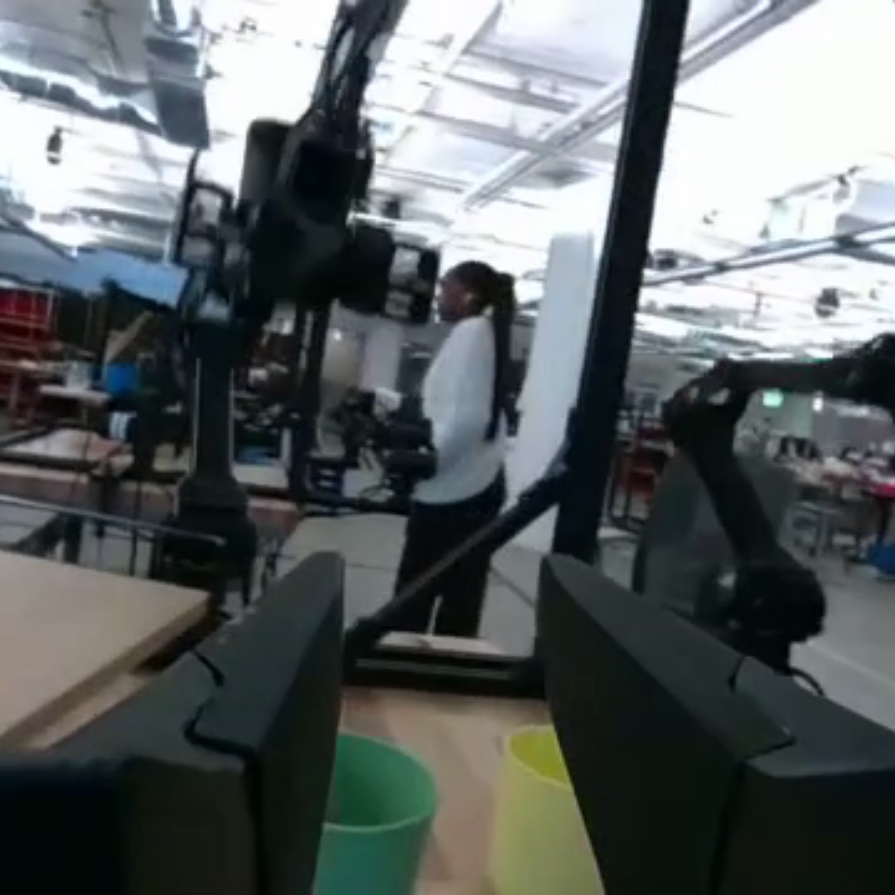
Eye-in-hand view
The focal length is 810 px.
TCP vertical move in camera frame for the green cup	down
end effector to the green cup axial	19.5 cm
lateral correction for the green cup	left 1.0 cm
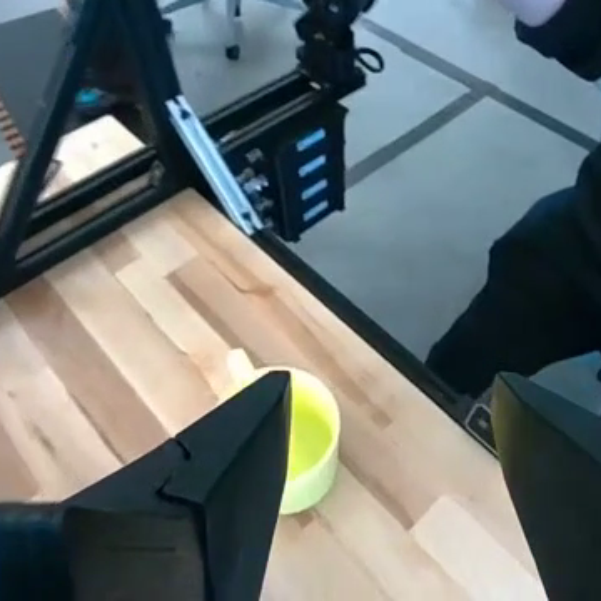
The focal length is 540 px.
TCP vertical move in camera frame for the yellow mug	down
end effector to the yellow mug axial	24.2 cm
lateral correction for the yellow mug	left 4.0 cm
